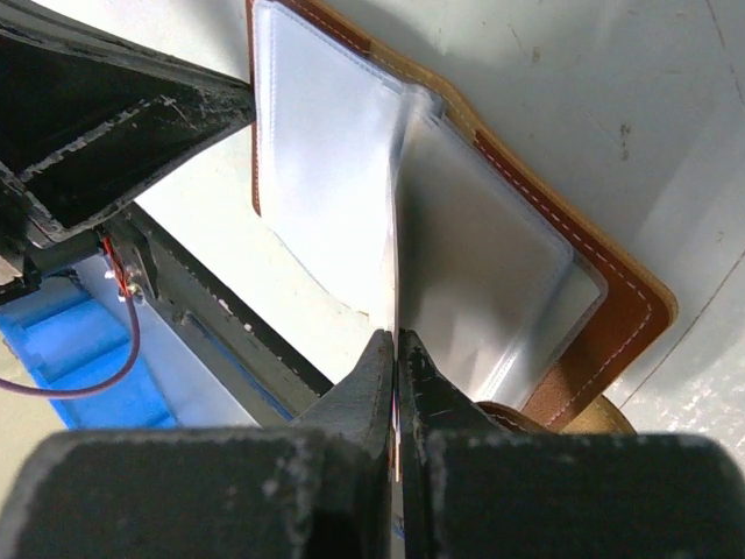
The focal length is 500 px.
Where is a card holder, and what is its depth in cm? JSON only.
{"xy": [433, 235], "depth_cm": 14.2}
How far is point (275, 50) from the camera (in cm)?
15.8
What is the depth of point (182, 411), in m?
0.65
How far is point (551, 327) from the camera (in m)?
0.13
